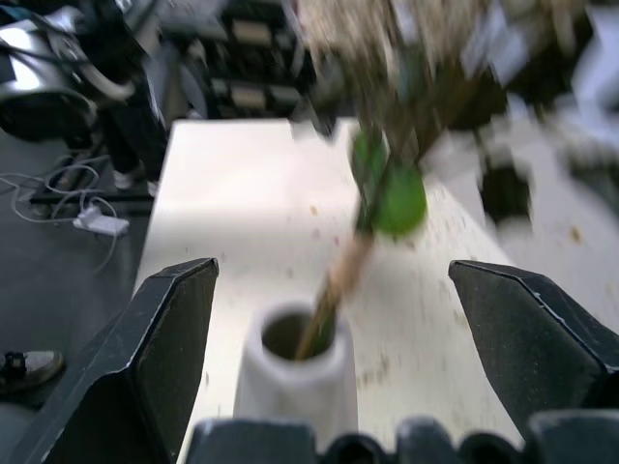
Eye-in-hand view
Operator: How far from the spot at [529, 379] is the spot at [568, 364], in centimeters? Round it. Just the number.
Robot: 1
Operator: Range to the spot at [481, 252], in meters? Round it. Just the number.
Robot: 0.43
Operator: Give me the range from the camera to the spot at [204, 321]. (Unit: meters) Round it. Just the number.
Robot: 0.09
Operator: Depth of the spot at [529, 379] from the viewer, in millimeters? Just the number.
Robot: 72
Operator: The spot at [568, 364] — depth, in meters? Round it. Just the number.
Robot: 0.06
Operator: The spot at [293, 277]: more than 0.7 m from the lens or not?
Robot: No
